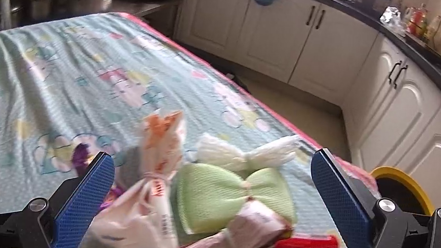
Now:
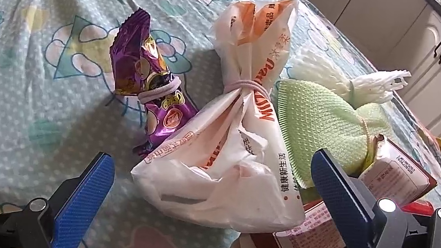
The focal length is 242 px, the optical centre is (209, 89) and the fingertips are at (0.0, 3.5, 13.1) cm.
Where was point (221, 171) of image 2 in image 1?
[127, 224]
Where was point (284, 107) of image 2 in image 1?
[183, 183]
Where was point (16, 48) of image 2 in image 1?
[14, 152]
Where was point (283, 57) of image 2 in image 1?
[175, 153]
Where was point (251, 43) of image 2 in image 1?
[154, 147]
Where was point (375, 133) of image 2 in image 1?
[251, 195]
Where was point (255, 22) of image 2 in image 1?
[158, 131]
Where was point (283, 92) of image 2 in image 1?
[183, 173]
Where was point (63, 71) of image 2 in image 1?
[47, 168]
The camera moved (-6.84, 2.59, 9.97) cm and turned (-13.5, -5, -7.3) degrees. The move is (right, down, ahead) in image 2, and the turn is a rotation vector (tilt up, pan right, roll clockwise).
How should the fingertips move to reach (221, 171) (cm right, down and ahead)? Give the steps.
Match in image 1: (127, 224)
Lens distortion: too large to triangulate
Depth: about 9.9 cm
Right of the camera = (x - centre x) * depth / focal length = (221 - 209) * 9.9 / 242 = 0.5 cm
Down from the camera = (y - centre y) * depth / focal length = (171 - 89) * 9.9 / 242 = 3.4 cm
Offset = (right, down, depth) - fingertips = (0.5, 3.4, 9.9) - (0.0, 3.5, 13.1) = (0.5, -0.1, -3.2) cm
Would the fingertips close on that exact spot? maybe
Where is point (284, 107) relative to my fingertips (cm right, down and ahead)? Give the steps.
Match in image 1: (183, 183)
Lens distortion: too large to triangulate
Depth: about 16.7 cm
Right of the camera = (x - centre x) * depth / focal length = (284 - 209) * 16.7 / 242 = 5.2 cm
Down from the camera = (y - centre y) * depth / focal length = (107 - 89) * 16.7 / 242 = 1.2 cm
Offset = (right, down, depth) - fingertips = (5.2, 1.2, 16.7) - (0.0, 3.5, 13.1) = (5.2, -2.3, 3.6) cm
Would the fingertips close on that exact spot? no
